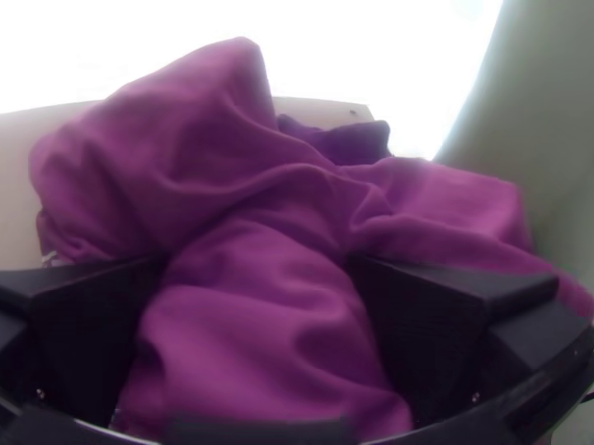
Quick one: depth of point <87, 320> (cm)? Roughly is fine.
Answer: 5
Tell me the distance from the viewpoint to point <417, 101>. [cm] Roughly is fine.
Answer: 48
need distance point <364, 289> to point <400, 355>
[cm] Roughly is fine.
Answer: 3
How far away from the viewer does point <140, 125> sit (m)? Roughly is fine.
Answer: 0.09
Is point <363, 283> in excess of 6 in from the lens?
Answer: no
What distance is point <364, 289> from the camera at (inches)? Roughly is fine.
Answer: 4
